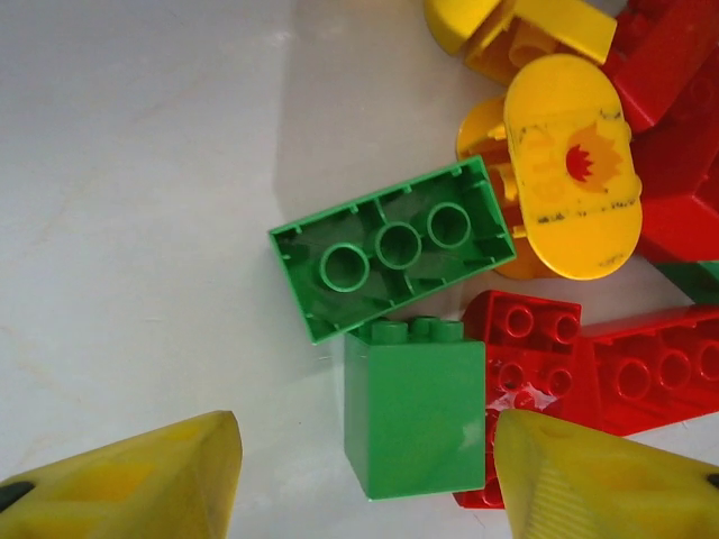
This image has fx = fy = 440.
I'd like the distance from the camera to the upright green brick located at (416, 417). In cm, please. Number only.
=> 11
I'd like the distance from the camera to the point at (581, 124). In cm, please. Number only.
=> 12
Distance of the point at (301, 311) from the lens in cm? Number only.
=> 11
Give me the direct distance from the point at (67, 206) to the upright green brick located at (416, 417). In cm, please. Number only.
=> 11
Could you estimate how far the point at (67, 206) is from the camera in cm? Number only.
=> 12
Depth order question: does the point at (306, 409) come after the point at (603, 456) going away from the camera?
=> yep
